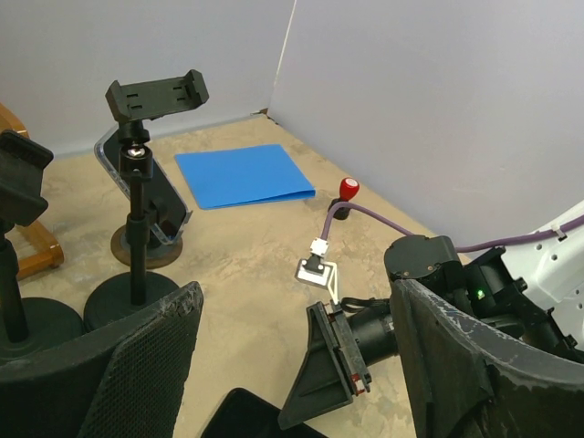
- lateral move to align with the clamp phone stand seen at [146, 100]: Left by 13.2 cm.
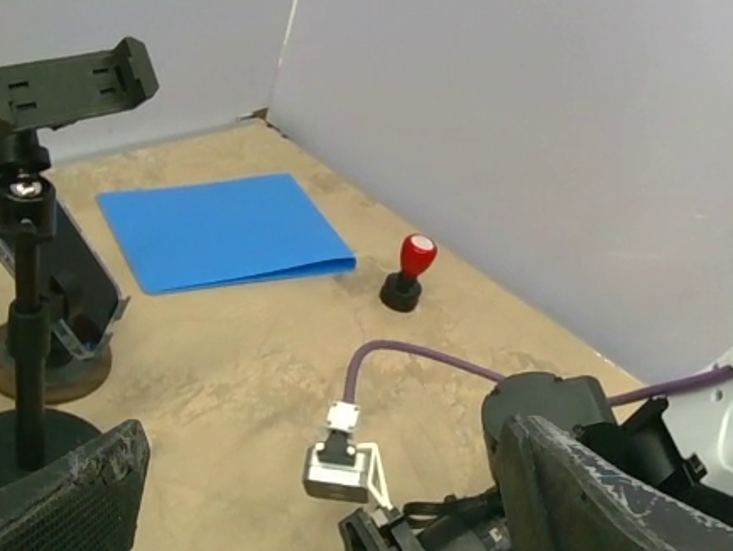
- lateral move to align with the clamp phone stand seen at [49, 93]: Left by 13.2 cm.
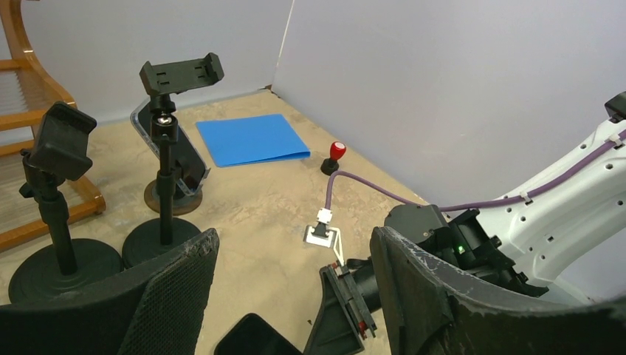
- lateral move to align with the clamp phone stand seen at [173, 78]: Left by 13.0 cm.
